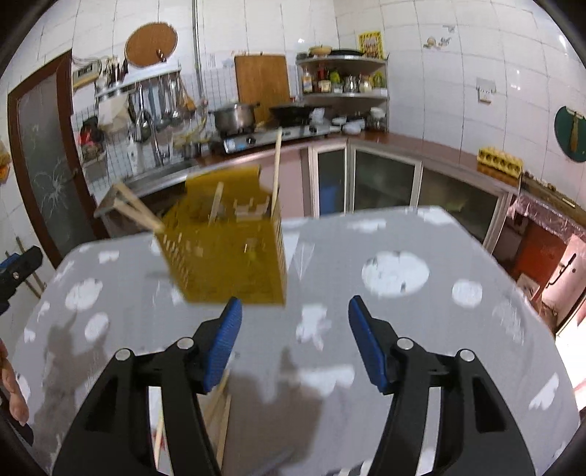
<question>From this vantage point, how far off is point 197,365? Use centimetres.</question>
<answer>6.7 cm</answer>
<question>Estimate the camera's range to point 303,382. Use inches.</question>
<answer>7.9 in</answer>
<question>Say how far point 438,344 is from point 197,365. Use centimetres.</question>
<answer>26.5 cm</answer>
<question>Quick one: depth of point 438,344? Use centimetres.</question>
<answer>20.9 cm</answer>
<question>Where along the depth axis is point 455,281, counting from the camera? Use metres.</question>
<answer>0.287 m</answer>
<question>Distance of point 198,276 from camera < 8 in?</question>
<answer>no</answer>
